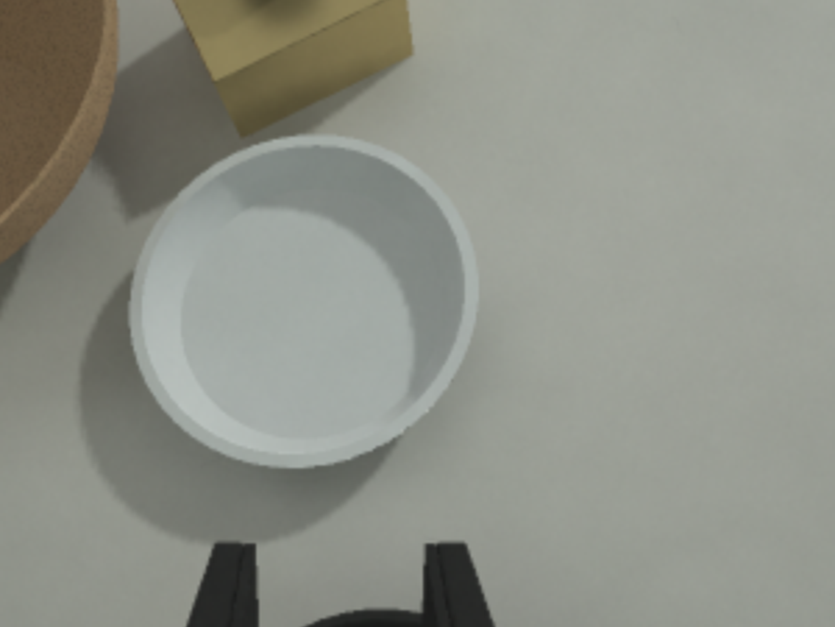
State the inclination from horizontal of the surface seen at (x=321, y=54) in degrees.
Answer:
90
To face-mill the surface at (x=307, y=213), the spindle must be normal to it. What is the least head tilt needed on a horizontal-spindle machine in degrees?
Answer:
90
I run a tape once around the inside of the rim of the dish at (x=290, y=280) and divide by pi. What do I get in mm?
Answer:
92
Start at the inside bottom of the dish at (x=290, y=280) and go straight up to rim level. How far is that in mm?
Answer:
14
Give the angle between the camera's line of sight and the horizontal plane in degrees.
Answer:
70
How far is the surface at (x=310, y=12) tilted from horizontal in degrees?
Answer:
0
